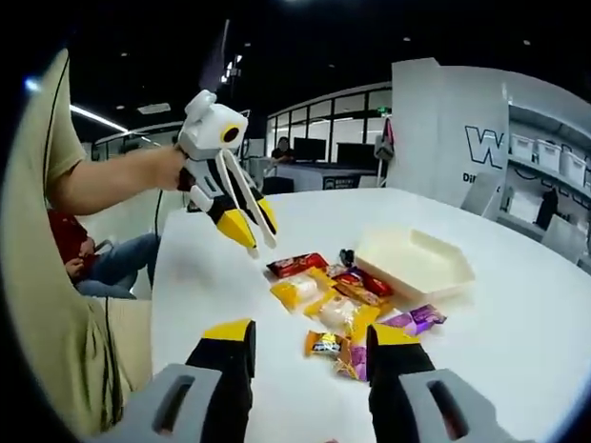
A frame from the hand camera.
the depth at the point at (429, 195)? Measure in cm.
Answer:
222.9 cm.
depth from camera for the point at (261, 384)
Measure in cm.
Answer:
12.4 cm.
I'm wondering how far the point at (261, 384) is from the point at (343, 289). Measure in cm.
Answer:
15.4 cm.
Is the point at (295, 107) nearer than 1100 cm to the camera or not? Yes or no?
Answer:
Yes.
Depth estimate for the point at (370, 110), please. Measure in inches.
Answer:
128.1 in.
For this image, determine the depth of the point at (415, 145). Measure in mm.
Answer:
2231 mm.
